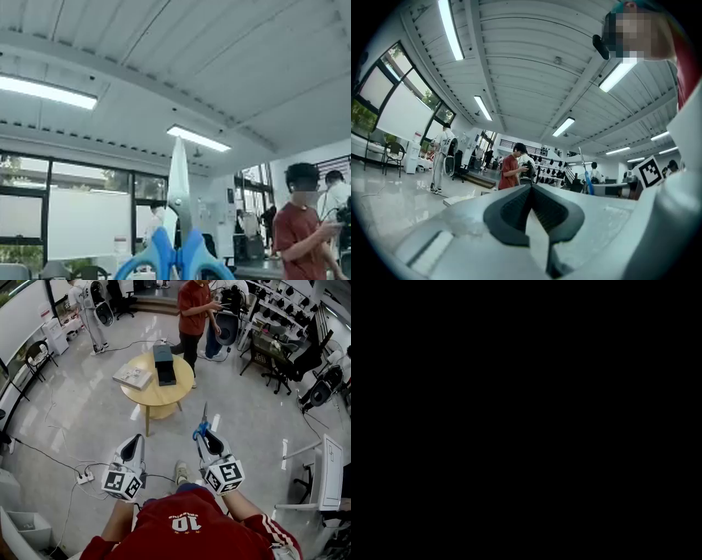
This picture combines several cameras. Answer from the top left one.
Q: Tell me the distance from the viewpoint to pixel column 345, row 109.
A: 2.52 m
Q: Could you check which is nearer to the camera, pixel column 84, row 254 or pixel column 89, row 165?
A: Pixel column 84, row 254
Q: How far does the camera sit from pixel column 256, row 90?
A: 2.38 m
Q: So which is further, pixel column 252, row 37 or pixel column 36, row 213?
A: Pixel column 36, row 213
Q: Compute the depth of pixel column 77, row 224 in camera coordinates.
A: 2.92 m
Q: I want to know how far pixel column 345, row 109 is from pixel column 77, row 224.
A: 4.80 m
